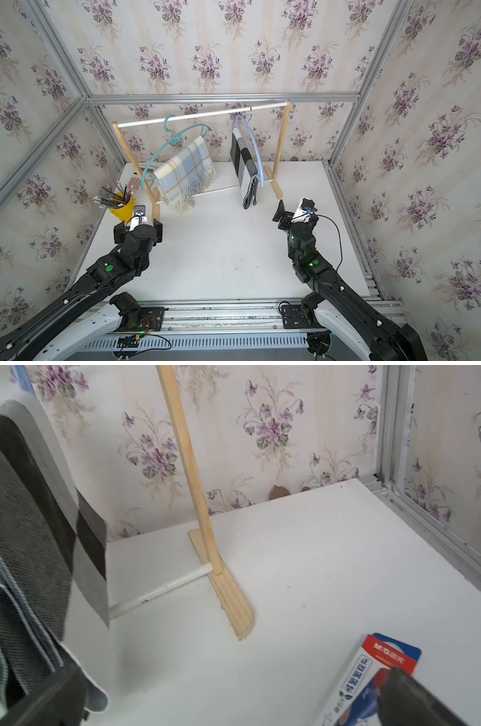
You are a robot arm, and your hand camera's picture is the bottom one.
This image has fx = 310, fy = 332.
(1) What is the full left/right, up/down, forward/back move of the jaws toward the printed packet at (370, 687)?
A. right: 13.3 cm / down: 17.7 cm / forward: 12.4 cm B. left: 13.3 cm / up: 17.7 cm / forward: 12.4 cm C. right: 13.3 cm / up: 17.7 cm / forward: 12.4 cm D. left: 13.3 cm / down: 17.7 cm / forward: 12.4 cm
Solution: A
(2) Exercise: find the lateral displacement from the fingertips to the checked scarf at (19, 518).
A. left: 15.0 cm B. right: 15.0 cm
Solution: A
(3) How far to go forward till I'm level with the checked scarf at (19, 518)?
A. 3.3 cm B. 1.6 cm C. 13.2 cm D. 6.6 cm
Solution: C
